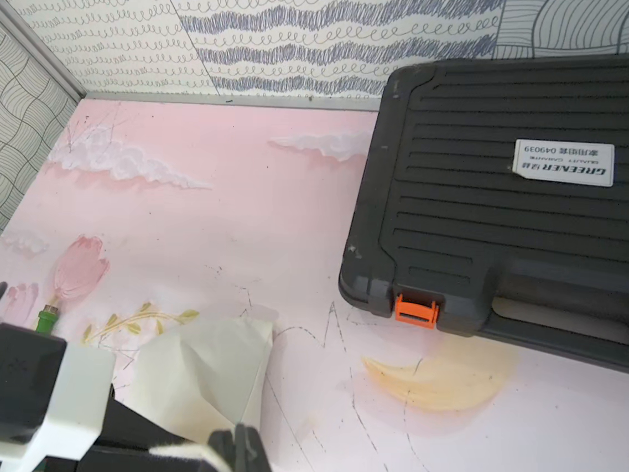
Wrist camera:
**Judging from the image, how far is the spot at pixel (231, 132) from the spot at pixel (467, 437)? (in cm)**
48.5cm

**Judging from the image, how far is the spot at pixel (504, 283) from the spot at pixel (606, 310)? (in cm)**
7.8cm

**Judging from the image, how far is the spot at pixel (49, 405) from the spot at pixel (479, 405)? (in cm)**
37.7cm

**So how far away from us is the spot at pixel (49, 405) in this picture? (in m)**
0.113m

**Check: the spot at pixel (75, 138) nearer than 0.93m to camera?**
yep

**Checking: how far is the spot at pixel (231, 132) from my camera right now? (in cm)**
60.3cm

